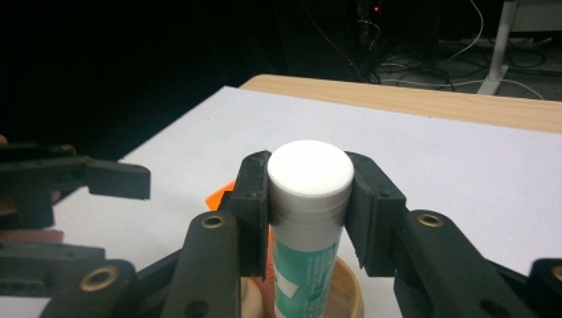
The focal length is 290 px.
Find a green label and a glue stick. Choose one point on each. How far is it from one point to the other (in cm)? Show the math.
Green label: pixel (302, 268), depth ≈ 10.2 cm
Glue stick: pixel (309, 166), depth ≈ 9.1 cm
Offset across the image ≈ 3.6 cm
Depth offset = 10.2 − 9.1 = 1.1 cm
Straight-line distance = √(offset across the image² + depth offset²) = √(3.6² + 1.1²) = 3.8 cm
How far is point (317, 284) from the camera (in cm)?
11.2
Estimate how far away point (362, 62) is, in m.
1.69
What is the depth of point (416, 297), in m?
0.06
